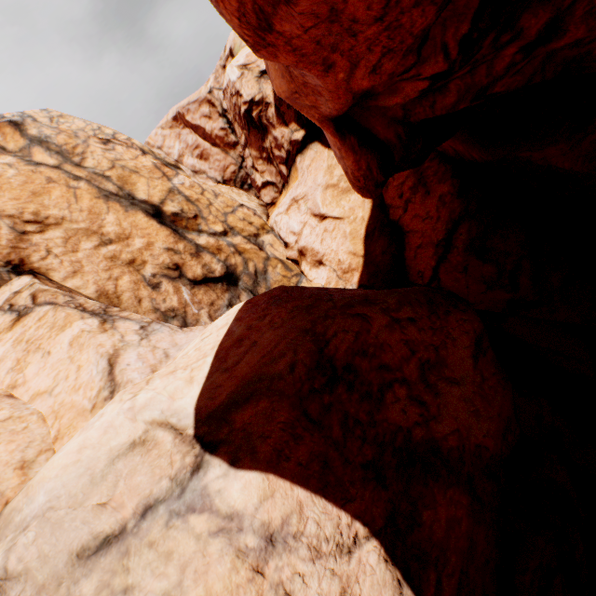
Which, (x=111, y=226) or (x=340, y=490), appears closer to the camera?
(x=340, y=490)

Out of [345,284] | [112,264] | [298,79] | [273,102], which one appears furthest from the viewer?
[273,102]

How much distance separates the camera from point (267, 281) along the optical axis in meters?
18.7

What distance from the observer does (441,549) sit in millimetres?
2379

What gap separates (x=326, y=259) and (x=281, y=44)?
14.6 metres

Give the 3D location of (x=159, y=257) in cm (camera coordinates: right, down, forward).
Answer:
(-702, -206, 1513)

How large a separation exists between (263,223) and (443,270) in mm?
11602

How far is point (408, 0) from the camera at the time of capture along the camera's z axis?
124 inches

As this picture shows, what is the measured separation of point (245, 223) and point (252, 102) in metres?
8.81

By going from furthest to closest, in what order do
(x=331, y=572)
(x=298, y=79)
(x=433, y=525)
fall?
(x=298, y=79), (x=433, y=525), (x=331, y=572)

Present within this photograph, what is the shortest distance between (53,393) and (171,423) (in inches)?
309

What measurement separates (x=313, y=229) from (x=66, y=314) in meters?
13.2

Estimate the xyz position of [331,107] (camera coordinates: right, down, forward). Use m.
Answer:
(0.69, -3.97, 6.22)

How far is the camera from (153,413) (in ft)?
7.61

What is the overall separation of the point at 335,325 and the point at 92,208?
16297 millimetres

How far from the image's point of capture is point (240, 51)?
24.3 m

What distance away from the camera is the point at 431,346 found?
9.55 ft

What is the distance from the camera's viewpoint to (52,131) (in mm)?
15352

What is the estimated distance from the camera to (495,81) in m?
5.00

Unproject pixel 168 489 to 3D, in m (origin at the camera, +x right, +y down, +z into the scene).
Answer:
(-0.82, 1.21, 1.89)

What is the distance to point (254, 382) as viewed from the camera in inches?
86.8

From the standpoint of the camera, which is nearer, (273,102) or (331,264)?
(331,264)

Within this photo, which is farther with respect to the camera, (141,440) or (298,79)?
(298,79)
